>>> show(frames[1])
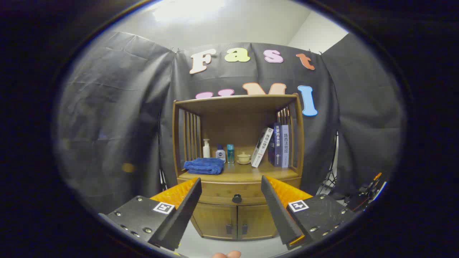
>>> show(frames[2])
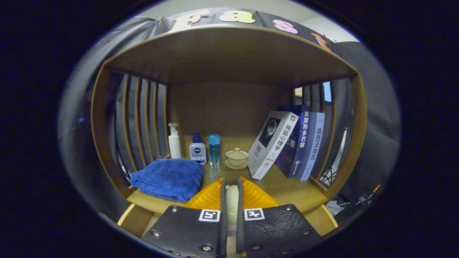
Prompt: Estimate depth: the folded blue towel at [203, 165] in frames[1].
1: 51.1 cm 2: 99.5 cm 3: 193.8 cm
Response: 1

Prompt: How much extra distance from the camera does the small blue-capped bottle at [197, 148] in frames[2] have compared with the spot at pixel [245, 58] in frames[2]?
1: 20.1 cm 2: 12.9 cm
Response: 1

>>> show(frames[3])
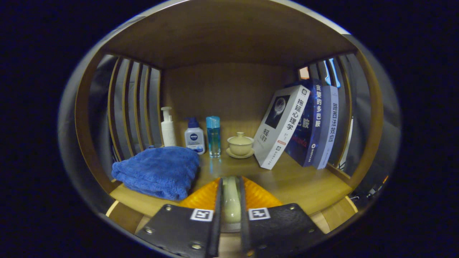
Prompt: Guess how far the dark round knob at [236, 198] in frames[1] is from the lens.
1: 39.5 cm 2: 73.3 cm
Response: 1

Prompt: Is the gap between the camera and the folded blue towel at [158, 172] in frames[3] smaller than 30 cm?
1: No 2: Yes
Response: 2

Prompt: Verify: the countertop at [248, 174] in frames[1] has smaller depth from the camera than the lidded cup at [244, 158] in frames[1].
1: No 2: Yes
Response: 2

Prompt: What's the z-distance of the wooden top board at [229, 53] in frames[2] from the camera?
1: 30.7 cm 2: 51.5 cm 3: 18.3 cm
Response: 3

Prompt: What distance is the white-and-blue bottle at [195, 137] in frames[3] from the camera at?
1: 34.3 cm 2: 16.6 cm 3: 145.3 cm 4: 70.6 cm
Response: 1

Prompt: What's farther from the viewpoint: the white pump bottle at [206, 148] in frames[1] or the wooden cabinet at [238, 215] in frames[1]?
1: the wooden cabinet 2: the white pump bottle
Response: 2

